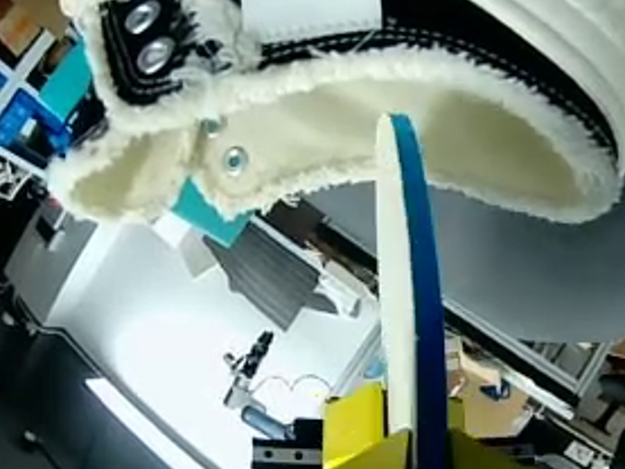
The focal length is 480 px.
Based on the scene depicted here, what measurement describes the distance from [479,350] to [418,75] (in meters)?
1.36

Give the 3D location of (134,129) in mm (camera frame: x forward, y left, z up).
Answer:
(109, 45, 25)

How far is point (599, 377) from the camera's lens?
204.4cm

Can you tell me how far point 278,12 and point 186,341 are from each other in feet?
12.24

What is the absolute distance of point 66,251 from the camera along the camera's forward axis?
12.473ft

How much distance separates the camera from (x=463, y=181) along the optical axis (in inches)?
5.91

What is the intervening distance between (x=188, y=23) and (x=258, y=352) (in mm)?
1997

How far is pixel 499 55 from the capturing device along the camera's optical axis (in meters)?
0.09

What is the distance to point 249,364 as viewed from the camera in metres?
2.02

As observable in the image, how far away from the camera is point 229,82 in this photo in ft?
0.34

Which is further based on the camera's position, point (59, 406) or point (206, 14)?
point (59, 406)

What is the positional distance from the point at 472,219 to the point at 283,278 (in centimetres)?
291.3

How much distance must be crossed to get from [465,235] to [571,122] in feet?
0.97

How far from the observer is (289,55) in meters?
0.10

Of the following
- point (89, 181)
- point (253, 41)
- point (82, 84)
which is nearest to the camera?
point (253, 41)

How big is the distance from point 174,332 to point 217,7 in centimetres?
376.3

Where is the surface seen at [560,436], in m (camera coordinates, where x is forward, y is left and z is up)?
(2.522, -1.528, -1.307)

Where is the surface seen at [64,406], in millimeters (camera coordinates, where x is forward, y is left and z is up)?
(3499, 2214, -1406)

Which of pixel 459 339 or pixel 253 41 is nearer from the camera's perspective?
pixel 253 41

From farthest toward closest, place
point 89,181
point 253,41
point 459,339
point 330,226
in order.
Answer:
point 330,226 → point 459,339 → point 89,181 → point 253,41

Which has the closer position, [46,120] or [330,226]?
[330,226]

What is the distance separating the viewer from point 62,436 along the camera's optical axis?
341.8cm

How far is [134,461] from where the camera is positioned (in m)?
3.31
